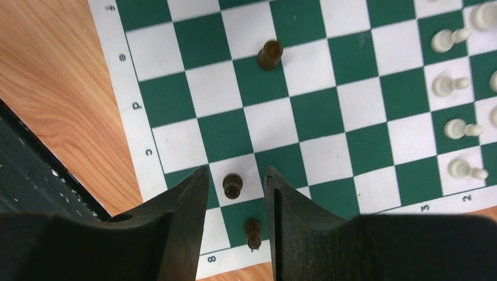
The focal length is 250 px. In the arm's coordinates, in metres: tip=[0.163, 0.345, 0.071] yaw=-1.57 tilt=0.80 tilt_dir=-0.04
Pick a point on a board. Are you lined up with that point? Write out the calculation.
Board: at (337, 117)
Where the gripper would land if lowered straight down: (235, 158)
Offset right in the picture ≈ 0.081 m
Offset up in the picture ≈ 0.033 m
Picture right, in the arm's axes = (cos(yaw), sin(yaw)) = (cos(-1.57), sin(-1.57)) = (0.001, -1.000)
Picture up, in the arm's axes = (-sin(yaw), cos(yaw)) = (1.000, 0.001)
Move = offset right * picture right + offset up * picture up = 0.081 * (0.001, -1.000) + 0.033 * (1.000, 0.001) = (0.033, -0.081) m
Goal = tip + move = (0.163, 0.345) + (0.033, -0.081) = (0.196, 0.264) m
Length of the move = sqrt(0.033^2 + (-0.081)^2) = 0.087 m
Lined up (within 0.02 m)? 0.087 >= 0.02, so no
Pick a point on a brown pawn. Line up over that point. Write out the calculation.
Brown pawn: at (269, 54)
Where the gripper would land if lowered straight down: (235, 158)
Offset right in the picture ≈ 0.022 m
Offset up in the picture ≈ 0.073 m
Picture right, in the arm's axes = (cos(yaw), sin(yaw)) = (cos(-1.57), sin(-1.57)) = (0.001, -1.000)
Picture up, in the arm's axes = (-sin(yaw), cos(yaw)) = (1.000, 0.001)
Move = offset right * picture right + offset up * picture up = 0.022 * (0.001, -1.000) + 0.073 * (1.000, 0.001) = (0.073, -0.022) m
Goal = tip + move = (0.163, 0.345) + (0.073, -0.022) = (0.236, 0.323) m
Length of the move = sqrt(0.073^2 + (-0.022)^2) = 0.076 m
Lined up already (within 0.02 m)? 0.076 >= 0.02, so no
